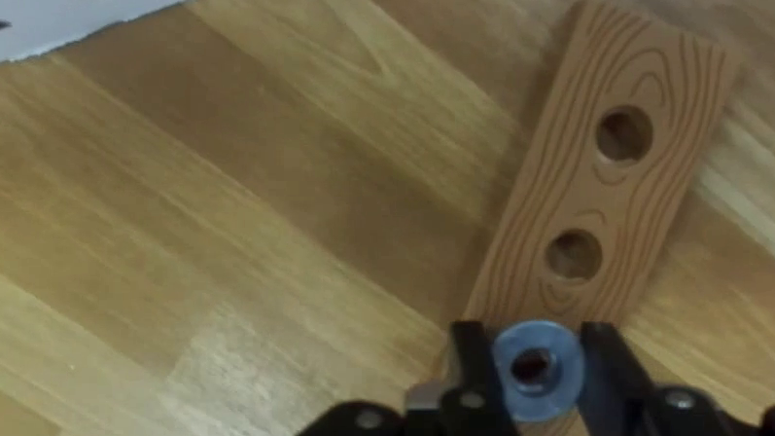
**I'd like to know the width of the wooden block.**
roughly 4.0 centimetres

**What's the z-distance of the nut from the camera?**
roughly 17.1 centimetres

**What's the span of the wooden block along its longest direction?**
roughly 7.4 centimetres

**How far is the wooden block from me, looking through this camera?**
roughly 17.3 centimetres

